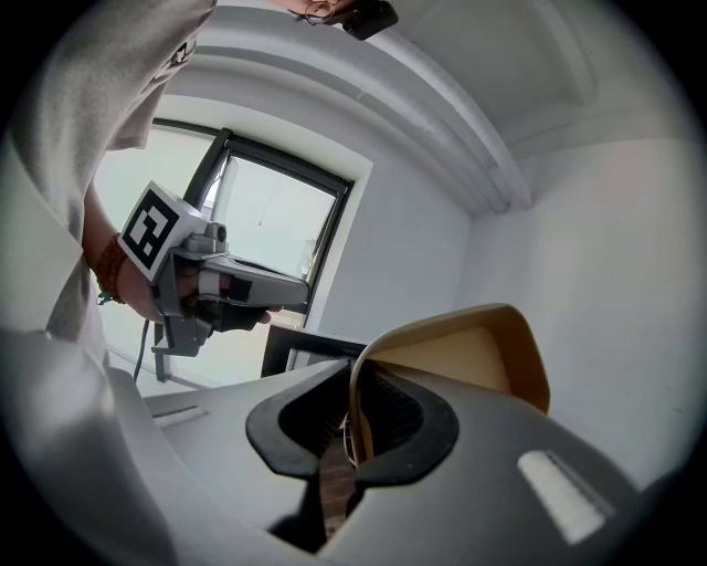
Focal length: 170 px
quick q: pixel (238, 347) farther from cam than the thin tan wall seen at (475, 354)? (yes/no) yes
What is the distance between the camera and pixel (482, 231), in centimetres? 112.6
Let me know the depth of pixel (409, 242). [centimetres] 96.4
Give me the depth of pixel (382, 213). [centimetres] 87.4
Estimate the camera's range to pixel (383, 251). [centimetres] 89.3
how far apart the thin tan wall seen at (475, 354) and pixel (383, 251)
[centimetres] 79.8
